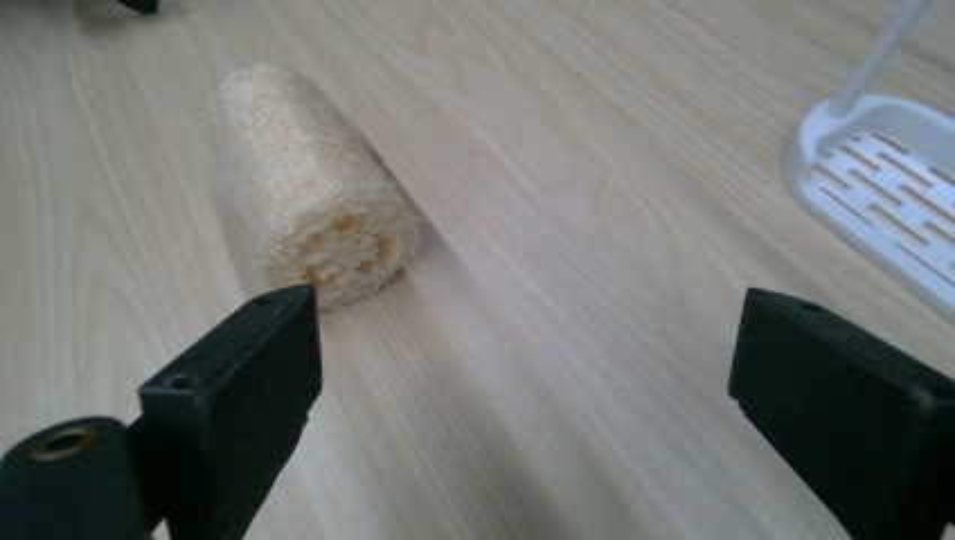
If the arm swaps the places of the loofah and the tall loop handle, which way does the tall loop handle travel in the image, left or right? left
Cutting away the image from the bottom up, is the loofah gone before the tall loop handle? yes
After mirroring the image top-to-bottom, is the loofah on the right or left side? left
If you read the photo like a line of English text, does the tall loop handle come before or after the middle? after
